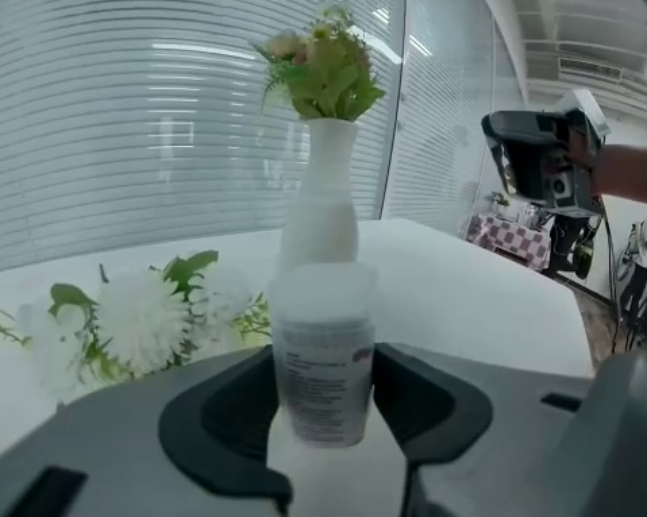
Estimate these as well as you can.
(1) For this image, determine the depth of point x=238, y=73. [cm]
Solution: Roughly 30.3 centimetres.
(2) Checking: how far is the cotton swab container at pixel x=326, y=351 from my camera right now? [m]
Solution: Roughly 0.068 metres.
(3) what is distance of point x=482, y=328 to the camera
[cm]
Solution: Roughly 24.1 centimetres.
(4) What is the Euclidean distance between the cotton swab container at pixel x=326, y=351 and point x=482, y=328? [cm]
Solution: Roughly 29.4 centimetres.
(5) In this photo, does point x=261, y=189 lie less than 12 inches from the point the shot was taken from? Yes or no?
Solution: No.
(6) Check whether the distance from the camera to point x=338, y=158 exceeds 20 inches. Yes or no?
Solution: No.
